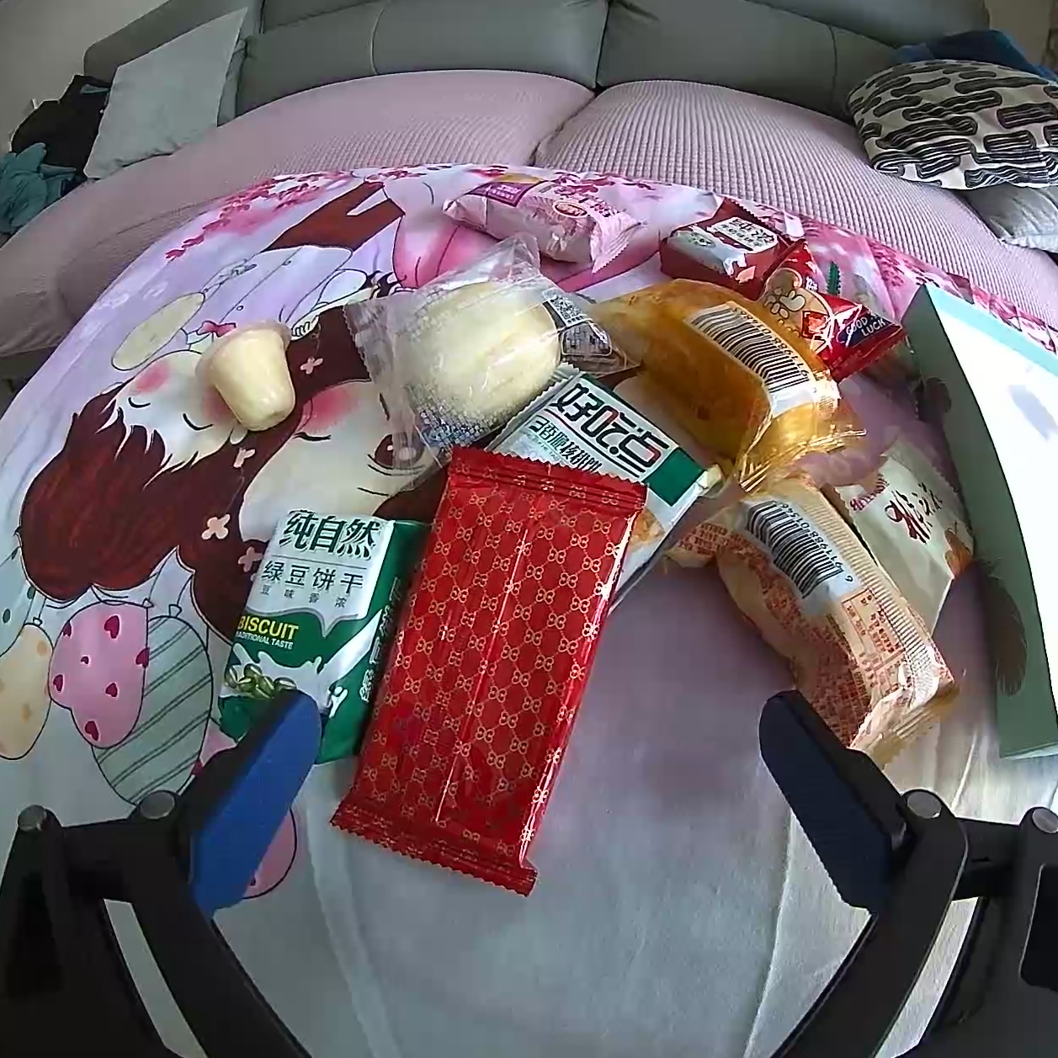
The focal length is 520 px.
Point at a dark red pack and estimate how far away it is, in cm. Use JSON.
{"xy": [726, 242], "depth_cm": 23.0}
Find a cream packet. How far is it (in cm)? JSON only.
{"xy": [911, 533], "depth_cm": 14.1}
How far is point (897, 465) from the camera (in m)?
0.165
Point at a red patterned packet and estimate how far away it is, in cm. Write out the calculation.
Location: (499, 667)
Endpoints: (397, 629), (583, 690)
Apparent size = sqrt((583 - 397)^2 + (690 - 629)^2) = 196 px
Real size ≈ 5.4 cm
Distance = focal length * real size / apparent size = 520 * 5.4 / 196 = 14.3 cm
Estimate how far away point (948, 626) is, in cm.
15.2
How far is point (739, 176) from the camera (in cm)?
33.9
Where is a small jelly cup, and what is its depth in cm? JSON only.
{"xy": [251, 373], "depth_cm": 18.4}
